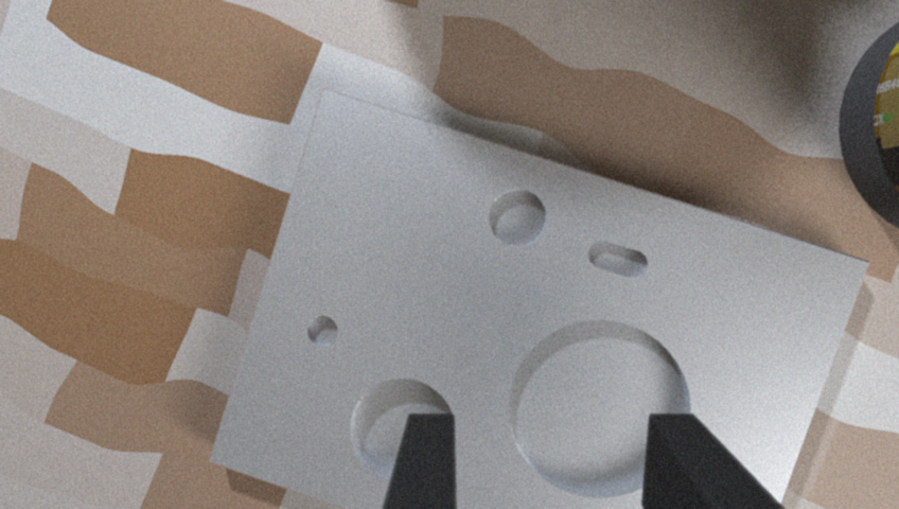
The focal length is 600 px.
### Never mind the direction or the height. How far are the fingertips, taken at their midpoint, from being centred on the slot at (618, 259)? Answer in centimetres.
4 cm

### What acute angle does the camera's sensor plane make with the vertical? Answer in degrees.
86 degrees

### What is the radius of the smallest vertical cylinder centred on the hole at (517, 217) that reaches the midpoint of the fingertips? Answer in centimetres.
4 cm

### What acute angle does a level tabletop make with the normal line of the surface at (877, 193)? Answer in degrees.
0 degrees

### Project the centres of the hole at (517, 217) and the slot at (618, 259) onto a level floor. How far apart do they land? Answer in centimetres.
3 cm

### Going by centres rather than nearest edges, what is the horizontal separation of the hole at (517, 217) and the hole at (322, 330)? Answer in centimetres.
6 cm

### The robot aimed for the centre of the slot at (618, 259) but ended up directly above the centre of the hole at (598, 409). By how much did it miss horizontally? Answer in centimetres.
4 cm

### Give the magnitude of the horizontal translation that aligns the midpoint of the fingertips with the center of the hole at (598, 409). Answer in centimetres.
2 cm

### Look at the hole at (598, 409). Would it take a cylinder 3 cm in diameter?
yes

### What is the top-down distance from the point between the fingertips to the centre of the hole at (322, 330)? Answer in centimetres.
6 cm

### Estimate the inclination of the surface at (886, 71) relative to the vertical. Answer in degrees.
1 degree

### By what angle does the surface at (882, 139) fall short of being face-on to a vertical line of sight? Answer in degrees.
90 degrees

